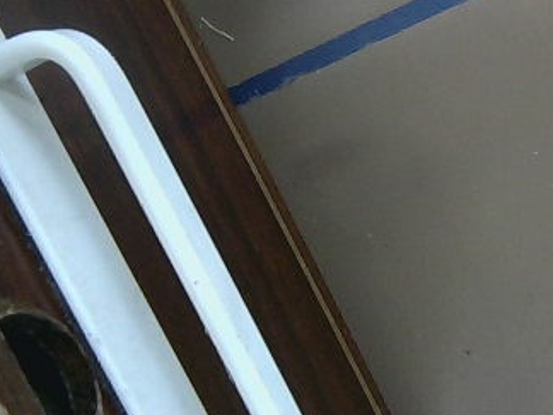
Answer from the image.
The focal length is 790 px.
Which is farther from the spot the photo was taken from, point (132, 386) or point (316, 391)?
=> point (316, 391)
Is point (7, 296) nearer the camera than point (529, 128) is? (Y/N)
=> Y
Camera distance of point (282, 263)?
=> 13.7 in
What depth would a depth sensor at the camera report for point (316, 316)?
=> 14.1 in
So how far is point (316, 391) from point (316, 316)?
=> 1.5 in
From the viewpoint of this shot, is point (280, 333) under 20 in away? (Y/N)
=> Y
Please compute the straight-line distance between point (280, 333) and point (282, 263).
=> 1.4 in
